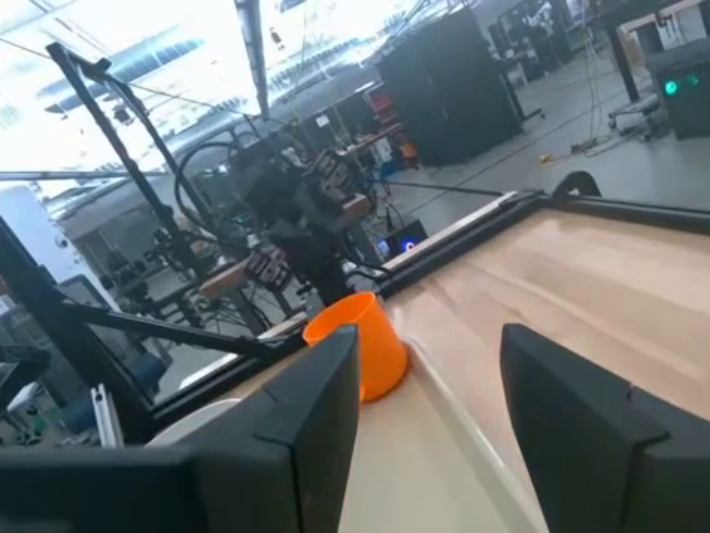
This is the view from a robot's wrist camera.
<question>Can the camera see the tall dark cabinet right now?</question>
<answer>Yes</answer>
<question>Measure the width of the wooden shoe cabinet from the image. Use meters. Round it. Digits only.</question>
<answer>Not in view</answer>
